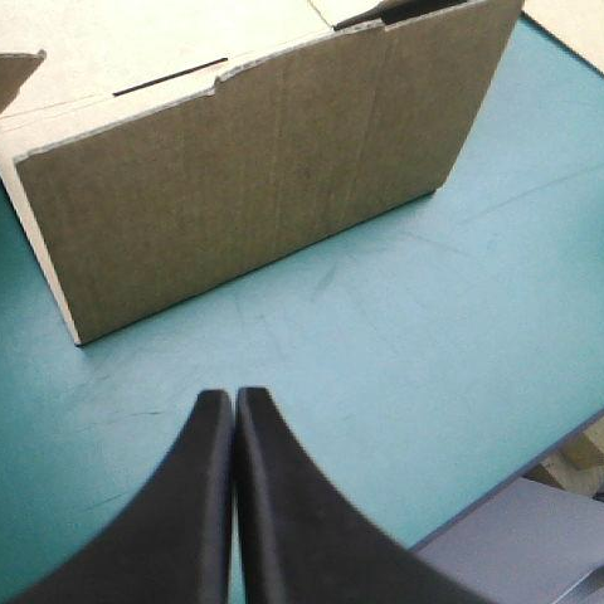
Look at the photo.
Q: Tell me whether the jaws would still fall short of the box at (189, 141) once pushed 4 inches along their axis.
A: no
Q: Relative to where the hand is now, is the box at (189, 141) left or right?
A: left
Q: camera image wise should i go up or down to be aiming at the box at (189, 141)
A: up
